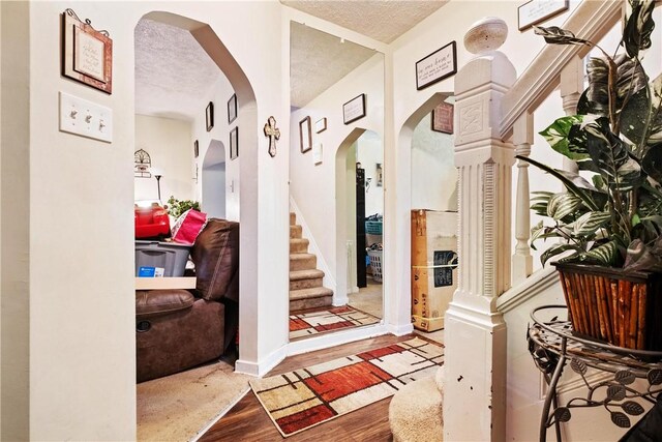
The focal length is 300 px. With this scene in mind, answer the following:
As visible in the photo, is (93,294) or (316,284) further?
(316,284)

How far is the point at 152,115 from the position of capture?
5434 millimetres

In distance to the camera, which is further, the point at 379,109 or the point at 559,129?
the point at 379,109

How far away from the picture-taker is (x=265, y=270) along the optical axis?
206 cm

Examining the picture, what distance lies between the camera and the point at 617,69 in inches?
23.4

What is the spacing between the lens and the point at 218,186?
17.7 ft

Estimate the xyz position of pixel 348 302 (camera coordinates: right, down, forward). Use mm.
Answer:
(187, 895, 3324)

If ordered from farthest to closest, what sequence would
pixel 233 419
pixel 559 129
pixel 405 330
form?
pixel 405 330
pixel 233 419
pixel 559 129

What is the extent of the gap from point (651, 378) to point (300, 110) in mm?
3253

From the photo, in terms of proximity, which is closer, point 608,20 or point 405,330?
point 608,20

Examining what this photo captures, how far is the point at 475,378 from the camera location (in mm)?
904

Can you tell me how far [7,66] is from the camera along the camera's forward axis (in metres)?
0.91

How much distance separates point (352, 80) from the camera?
3100 millimetres

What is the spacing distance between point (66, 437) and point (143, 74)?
13.5ft

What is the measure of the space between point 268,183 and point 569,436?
1886mm

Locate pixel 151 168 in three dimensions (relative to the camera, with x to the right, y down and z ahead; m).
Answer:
(-3.17, -0.93, 5.37)

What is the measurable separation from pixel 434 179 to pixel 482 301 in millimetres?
2521

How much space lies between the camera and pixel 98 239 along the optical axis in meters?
1.08

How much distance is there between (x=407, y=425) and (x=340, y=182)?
2.41 meters

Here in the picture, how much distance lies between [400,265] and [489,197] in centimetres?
197

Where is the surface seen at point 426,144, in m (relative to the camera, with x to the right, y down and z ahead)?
(1.01, -0.81, 3.20)

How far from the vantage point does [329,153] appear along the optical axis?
10.8 feet

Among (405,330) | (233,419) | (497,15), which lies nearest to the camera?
(233,419)
